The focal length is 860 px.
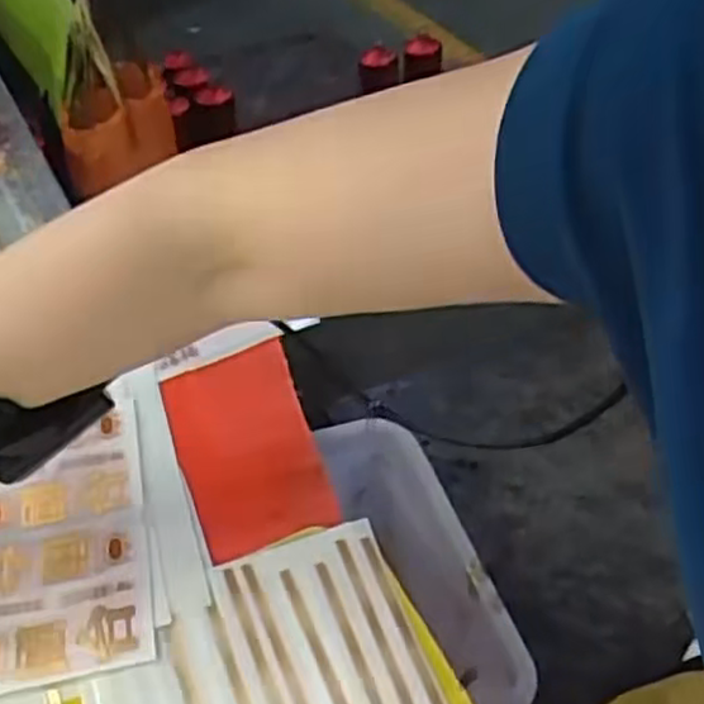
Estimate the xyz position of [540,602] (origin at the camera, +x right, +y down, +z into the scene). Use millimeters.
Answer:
(250, 336, 1119)

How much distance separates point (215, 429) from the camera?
51.2 cm

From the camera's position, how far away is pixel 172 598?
427mm

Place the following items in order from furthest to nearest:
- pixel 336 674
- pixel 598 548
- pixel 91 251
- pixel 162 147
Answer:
pixel 598 548 → pixel 162 147 → pixel 336 674 → pixel 91 251

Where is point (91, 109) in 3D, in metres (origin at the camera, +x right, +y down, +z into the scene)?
(-0.309, -0.280, 1.043)

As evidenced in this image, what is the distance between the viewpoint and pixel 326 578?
435 millimetres

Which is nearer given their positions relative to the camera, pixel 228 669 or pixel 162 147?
pixel 228 669

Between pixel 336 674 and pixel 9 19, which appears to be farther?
pixel 9 19

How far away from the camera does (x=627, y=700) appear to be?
48.9cm

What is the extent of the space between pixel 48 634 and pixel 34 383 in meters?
0.139

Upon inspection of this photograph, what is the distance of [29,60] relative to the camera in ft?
3.623

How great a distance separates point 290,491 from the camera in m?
0.490

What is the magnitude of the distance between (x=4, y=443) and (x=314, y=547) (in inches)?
6.51

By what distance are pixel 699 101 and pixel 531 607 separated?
1002 millimetres

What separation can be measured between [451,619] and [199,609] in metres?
0.630

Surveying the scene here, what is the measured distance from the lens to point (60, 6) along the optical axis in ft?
3.327

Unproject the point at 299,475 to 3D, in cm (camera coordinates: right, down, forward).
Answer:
(-3.1, 7.5, 50.1)

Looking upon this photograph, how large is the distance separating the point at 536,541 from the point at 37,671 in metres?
0.923

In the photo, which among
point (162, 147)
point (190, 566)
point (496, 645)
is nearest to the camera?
point (190, 566)

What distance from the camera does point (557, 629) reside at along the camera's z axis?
1.077m

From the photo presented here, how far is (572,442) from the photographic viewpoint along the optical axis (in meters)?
1.291

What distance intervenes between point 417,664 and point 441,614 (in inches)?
24.75

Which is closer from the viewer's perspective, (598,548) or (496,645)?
(496,645)
